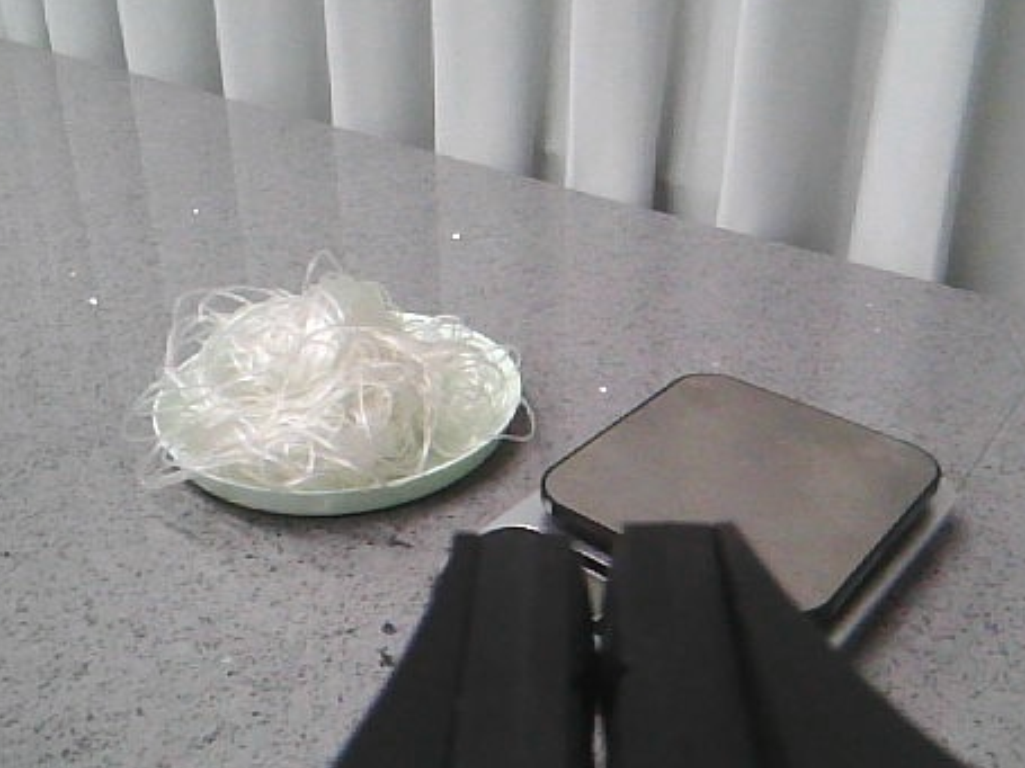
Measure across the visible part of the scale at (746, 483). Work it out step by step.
Actual size ≈ 17.2 cm
Edges: (545, 475), (937, 534)
Size in the image = √((937 − 545)² + (534 − 475)²) = 396 px
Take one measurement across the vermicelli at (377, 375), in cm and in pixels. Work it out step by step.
Actual size ≈ 19.0 cm
Edges: (147, 418), (510, 351)
Size in the image = √((510 − 147)² + (418 − 351)²) = 369 px
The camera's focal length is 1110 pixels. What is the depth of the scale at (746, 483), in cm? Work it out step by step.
Distance from the camera = focal length × actual size / size in the image = 1110 × 17.2 / 396 = 48.2 cm
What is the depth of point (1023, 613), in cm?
46.7
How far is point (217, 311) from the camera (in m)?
0.703
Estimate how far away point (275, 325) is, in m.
0.551
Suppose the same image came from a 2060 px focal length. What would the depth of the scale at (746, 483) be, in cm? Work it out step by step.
Distance from the camera = focal length × actual size / size in the image = 2060 × 17.2 / 396 = 89.5 cm
